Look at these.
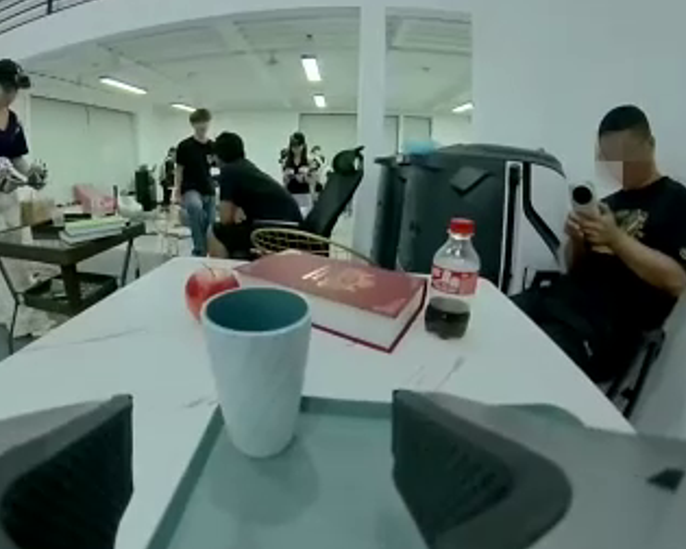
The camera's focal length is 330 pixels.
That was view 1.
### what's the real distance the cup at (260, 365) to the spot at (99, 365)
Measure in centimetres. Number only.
26

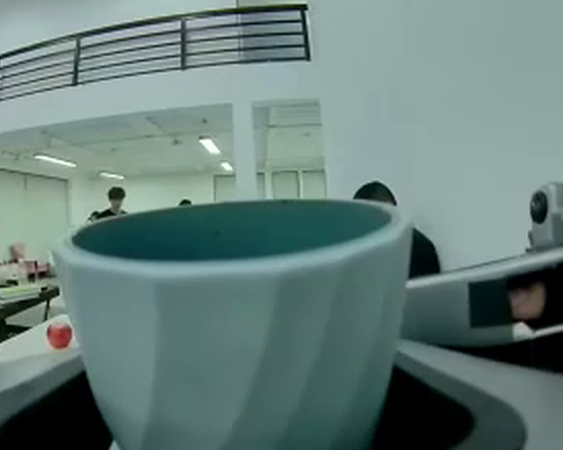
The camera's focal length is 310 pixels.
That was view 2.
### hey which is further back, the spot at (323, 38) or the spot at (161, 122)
spot at (161, 122)

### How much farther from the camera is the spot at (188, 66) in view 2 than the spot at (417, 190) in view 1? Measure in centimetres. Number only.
185

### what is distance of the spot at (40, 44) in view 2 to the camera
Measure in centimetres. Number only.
316

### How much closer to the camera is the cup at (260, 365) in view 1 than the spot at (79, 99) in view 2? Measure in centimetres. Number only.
295

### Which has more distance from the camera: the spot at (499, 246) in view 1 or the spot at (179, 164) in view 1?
spot at (179, 164) in view 1

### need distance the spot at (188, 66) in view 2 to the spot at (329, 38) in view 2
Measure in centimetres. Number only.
175

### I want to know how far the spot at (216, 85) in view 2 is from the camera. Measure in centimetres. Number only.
320

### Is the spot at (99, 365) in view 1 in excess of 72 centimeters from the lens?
No.

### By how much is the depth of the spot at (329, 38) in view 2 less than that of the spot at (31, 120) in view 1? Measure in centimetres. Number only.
92

